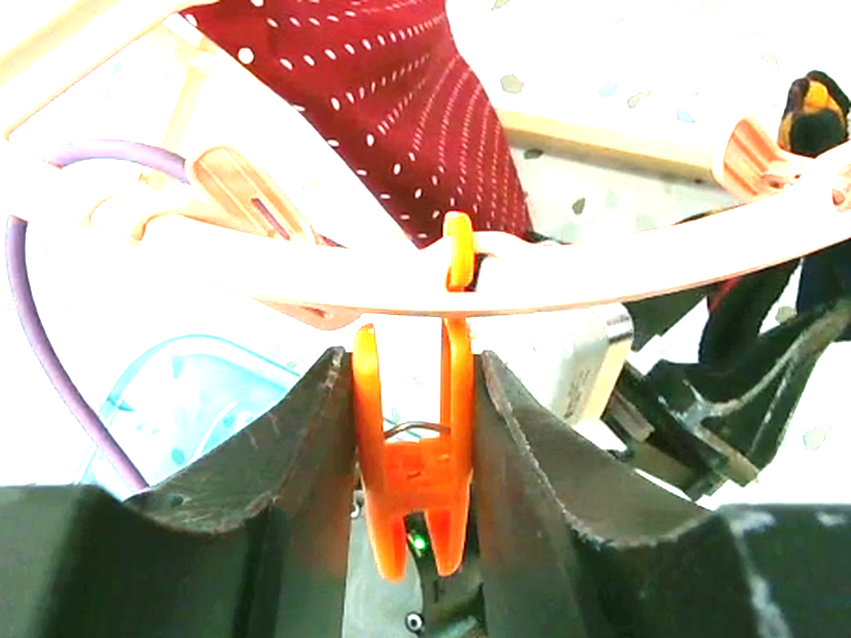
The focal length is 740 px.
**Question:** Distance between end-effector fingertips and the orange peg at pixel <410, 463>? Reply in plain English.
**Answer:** About 22 mm from the orange peg at pixel <410, 463>.

